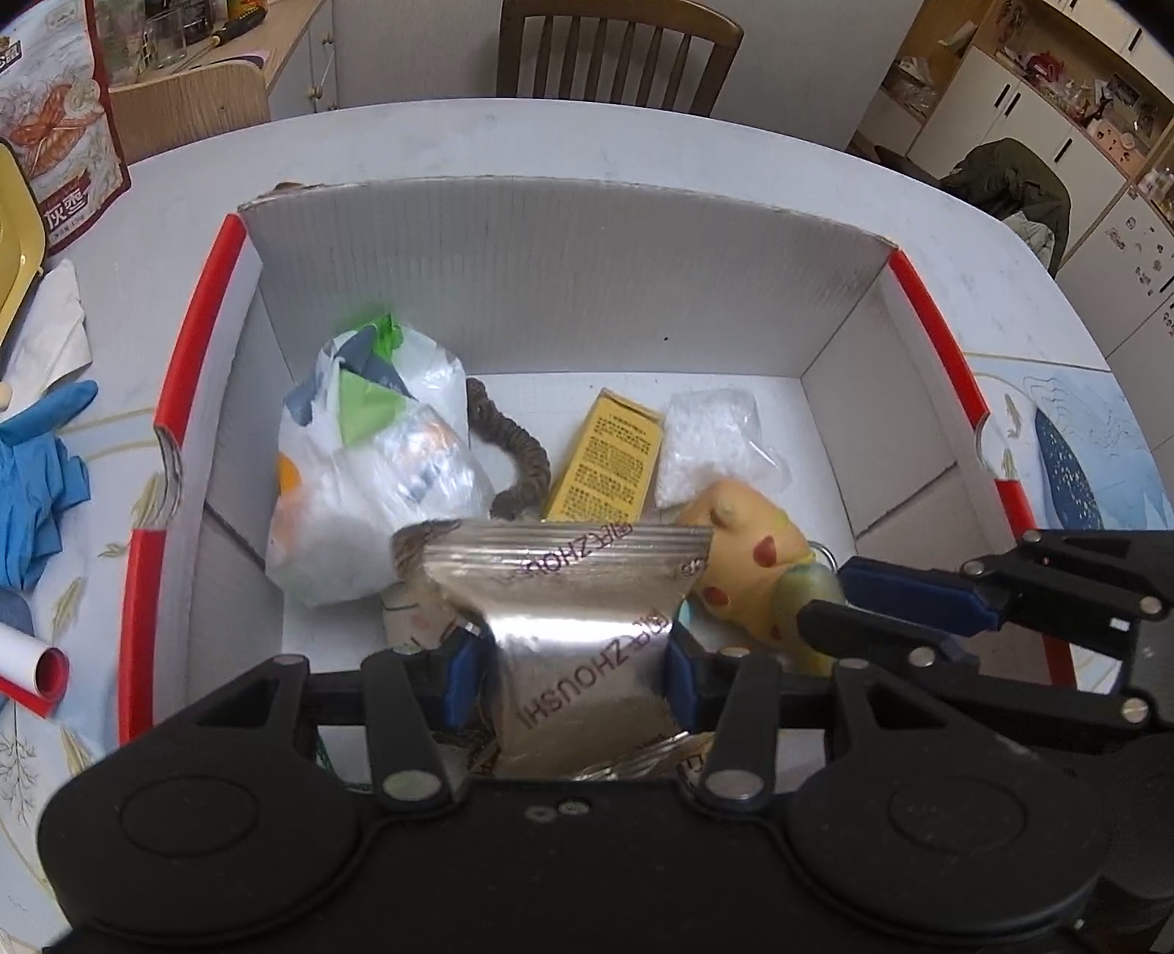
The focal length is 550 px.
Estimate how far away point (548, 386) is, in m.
0.253
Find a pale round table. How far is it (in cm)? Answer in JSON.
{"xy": [808, 169], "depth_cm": 42.2}
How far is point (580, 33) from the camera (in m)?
0.714
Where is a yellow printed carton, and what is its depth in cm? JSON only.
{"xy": [606, 463], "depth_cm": 19.9}
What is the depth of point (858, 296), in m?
0.224
